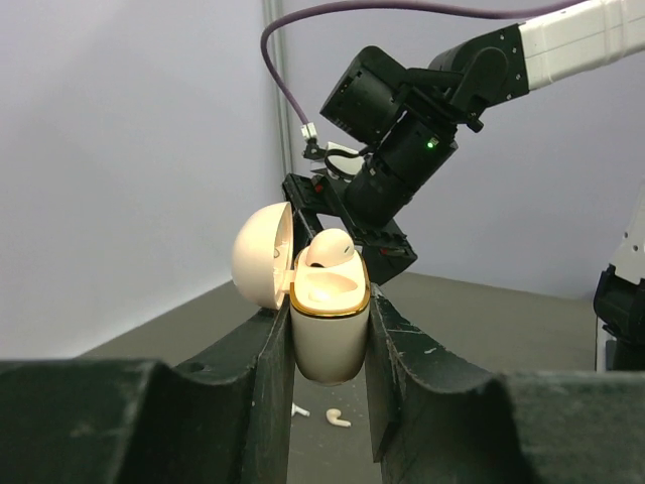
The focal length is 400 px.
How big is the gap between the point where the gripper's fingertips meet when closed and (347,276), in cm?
3.5

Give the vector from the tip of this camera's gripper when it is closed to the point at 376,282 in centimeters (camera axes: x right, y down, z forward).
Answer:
(5.3, 2.5, 28.9)

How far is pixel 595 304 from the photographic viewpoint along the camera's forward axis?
475 mm

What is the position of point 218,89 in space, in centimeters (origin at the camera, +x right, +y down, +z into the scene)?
(-24.0, -33.6, 85.9)

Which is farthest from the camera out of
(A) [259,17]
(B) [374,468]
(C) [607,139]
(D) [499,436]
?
(A) [259,17]

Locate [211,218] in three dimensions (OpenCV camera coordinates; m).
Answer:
(-0.263, -0.055, 0.887)

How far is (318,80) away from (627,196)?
686 millimetres

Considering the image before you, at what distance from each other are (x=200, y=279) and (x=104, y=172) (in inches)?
11.95

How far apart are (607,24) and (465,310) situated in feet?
1.59

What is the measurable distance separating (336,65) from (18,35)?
0.60 metres

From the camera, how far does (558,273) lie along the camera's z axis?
2.568 ft

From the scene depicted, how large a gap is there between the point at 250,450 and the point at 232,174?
2.977 ft

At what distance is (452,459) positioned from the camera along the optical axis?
46 mm

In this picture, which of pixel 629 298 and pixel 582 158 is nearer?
pixel 629 298

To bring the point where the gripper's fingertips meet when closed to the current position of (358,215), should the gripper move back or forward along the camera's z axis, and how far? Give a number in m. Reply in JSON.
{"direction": "forward", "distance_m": 0.237}

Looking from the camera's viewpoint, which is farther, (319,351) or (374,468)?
(374,468)

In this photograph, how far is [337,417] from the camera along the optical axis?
0.47 m

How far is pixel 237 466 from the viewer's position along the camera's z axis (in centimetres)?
6.3

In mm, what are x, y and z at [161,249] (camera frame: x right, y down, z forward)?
(-335, 14, 791)

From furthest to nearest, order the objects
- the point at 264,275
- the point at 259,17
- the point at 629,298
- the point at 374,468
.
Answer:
1. the point at 259,17
2. the point at 629,298
3. the point at 374,468
4. the point at 264,275

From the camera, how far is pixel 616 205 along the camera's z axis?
70.0 cm

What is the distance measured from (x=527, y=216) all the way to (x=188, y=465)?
0.85m

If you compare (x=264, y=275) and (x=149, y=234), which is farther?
(x=149, y=234)

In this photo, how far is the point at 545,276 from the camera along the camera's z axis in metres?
0.80

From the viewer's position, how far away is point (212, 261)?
904 mm

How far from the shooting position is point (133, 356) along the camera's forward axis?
2.086 ft

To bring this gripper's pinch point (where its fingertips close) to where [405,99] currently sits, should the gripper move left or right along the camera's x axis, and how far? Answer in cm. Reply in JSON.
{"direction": "right", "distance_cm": 6.5}
